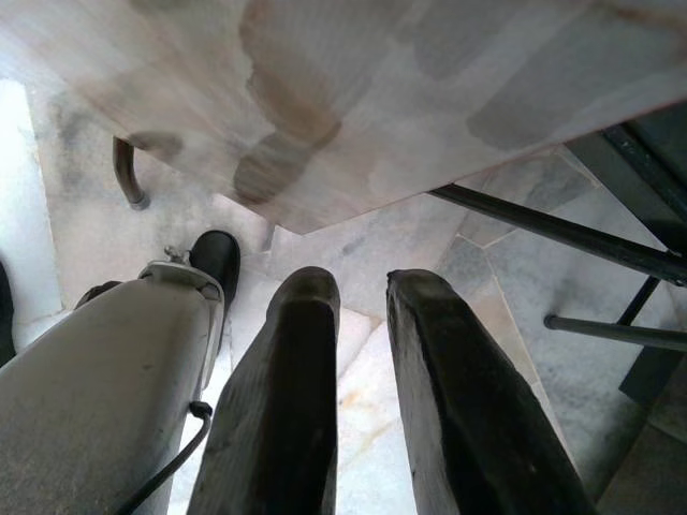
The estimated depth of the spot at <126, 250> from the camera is 23.7in.
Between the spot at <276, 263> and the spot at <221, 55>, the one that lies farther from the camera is the spot at <276, 263>.
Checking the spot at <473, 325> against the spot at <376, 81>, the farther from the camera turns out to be the spot at <376, 81>.
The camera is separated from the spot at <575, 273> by 28.2in.
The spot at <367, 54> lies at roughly 3.6in from the camera.
